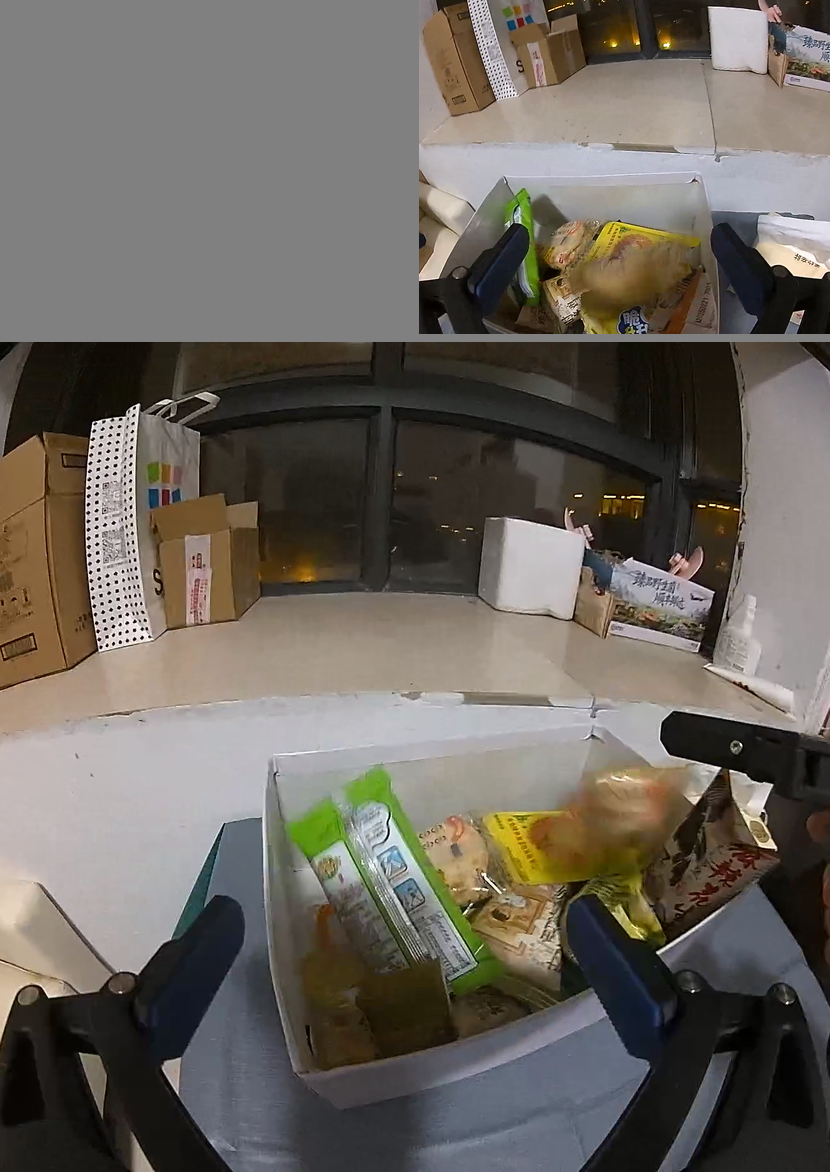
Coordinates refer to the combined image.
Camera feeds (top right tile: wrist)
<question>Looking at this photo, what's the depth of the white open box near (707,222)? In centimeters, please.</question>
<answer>About 19.9cm from the camera.</answer>
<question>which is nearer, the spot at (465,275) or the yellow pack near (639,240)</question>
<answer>The spot at (465,275) is nearer.</answer>
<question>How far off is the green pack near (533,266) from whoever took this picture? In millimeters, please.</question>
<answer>The green pack near (533,266) sits about 221mm away.</answer>
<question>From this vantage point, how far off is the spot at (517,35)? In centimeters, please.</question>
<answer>It's 51.9cm away.</answer>
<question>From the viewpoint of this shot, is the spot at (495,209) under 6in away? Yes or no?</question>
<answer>No</answer>
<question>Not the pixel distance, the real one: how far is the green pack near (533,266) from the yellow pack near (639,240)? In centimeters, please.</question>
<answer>Close to 12.9cm.</answer>
